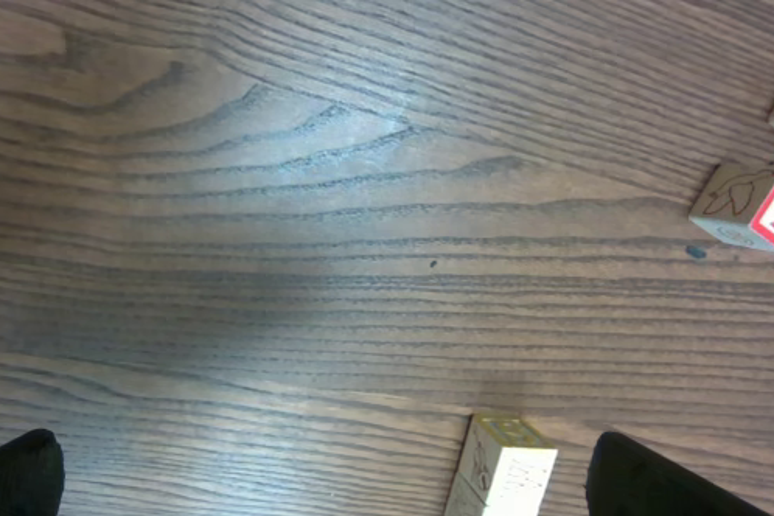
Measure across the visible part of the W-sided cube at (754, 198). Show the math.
Real size ~ 3.6 cm
Opposite edges: (746, 247), (759, 168)
Size in the image = sqrt((759 - 746)**2 + (247 - 168)**2) = 80 px
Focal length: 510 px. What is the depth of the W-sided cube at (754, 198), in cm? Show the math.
Depth = focal length * real size / size in the image = 510 * 3.6 / 80 = 22.9 cm
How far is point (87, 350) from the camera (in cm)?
20.2
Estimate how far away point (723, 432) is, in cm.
29.2
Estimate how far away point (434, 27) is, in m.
0.199
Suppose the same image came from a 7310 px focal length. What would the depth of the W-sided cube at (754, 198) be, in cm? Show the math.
Depth = focal length * real size / size in the image = 7310 * 3.6 / 80 = 328.9 cm
